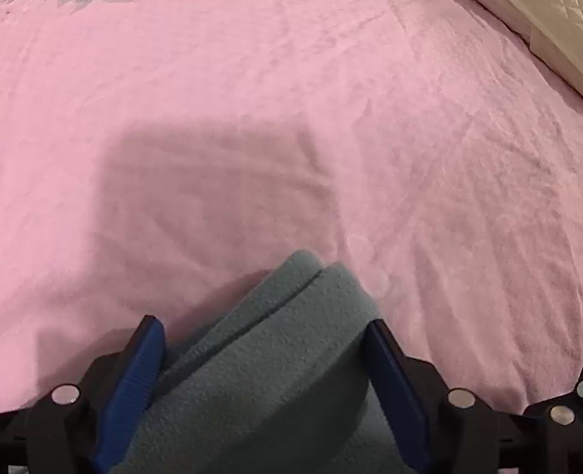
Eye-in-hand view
**the depth at the grey-green fleece pants seen at [260, 425]?**
10.1 cm

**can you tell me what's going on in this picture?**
a gripper with two dark fingers is at a folded grey-green cloth lying on a wrinkled pink sheet, with a bit of something cream-coloured in the top right corner.

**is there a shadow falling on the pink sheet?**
yes, there's a soft shadow on the pink sheet.

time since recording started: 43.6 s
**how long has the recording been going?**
it's been going for 43.6 seconds.

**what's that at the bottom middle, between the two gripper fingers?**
it's a bunched-up piece of soft grey-green fabric.

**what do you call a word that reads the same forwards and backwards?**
it's called a palindrome.

